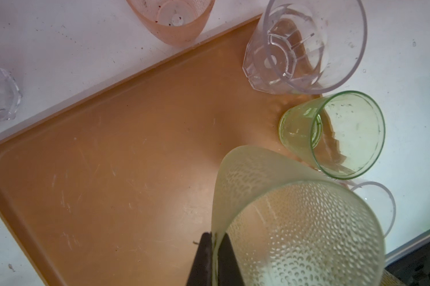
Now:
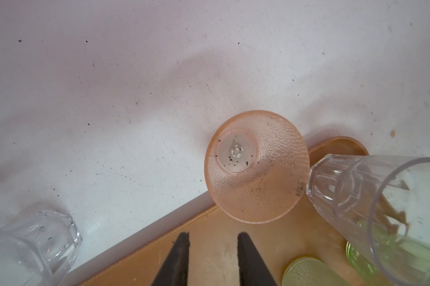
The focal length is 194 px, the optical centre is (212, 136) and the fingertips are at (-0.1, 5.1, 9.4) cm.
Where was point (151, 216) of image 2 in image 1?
[92, 79]
